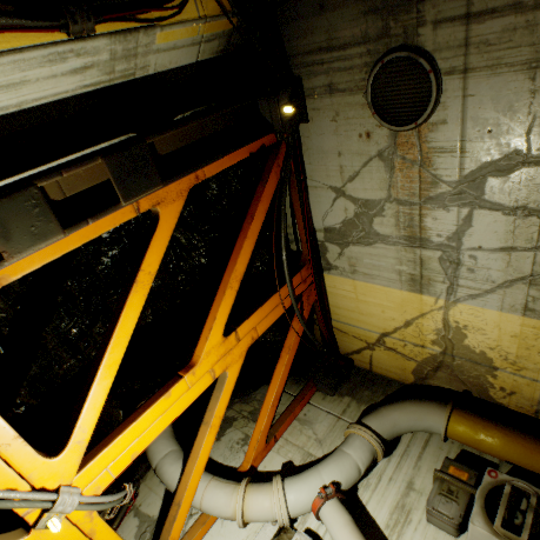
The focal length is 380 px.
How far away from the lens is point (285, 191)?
17.1 feet

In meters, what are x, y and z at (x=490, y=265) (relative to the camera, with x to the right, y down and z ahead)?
(2.71, -0.05, 4.53)

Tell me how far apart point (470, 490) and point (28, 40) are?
21.2 feet

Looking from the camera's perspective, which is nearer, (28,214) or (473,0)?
(28,214)

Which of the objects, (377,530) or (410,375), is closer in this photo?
(377,530)

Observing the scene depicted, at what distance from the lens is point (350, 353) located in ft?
23.7

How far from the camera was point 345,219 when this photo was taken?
558 cm

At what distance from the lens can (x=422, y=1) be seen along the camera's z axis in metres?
3.64

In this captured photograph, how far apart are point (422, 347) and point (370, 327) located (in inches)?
36.7

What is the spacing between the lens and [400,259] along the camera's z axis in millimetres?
5323

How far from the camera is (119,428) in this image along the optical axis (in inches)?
161

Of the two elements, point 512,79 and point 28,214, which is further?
point 512,79

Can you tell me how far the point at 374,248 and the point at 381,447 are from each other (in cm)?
287

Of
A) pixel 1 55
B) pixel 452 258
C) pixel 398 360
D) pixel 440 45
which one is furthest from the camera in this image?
pixel 398 360

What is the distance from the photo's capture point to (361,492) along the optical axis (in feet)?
17.4

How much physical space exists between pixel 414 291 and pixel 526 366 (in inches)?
69.1

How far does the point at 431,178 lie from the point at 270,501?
4.57m

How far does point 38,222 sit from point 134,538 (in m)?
5.06

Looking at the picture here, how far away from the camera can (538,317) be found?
447 cm

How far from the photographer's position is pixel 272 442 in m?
6.23

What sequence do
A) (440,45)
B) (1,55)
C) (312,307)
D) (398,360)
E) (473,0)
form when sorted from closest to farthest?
(1,55)
(473,0)
(440,45)
(398,360)
(312,307)

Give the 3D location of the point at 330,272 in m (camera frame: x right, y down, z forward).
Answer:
(1.04, 0.05, 6.38)

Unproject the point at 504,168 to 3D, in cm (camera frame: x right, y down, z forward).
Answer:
(246, -105, 390)
